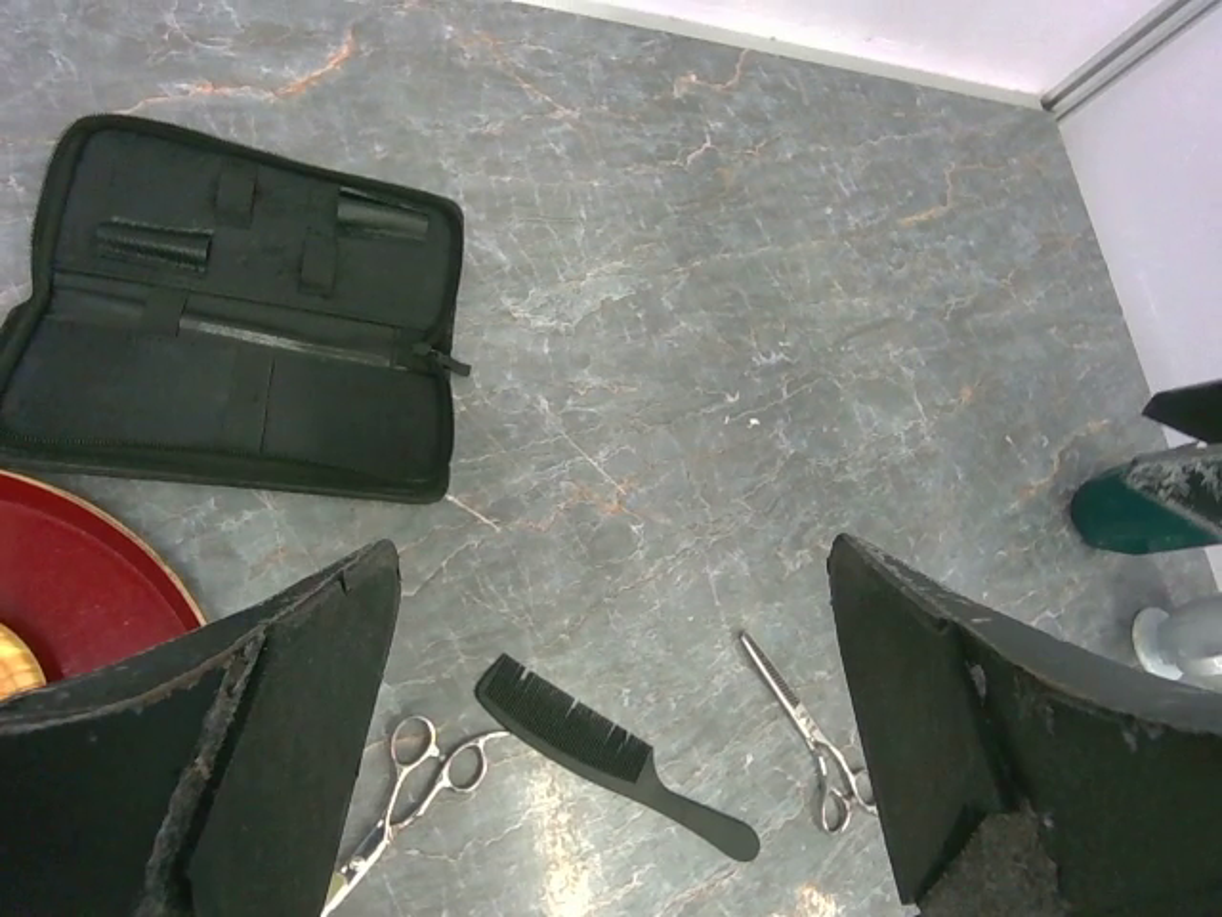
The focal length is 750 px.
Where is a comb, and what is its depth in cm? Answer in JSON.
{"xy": [524, 702], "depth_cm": 43.4}
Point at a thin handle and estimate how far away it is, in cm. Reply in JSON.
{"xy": [715, 826], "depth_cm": 45.8}
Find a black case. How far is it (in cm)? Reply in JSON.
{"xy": [235, 319], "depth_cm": 42.1}
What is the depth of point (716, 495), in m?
0.525
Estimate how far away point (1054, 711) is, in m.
0.071
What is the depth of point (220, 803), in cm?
8.2
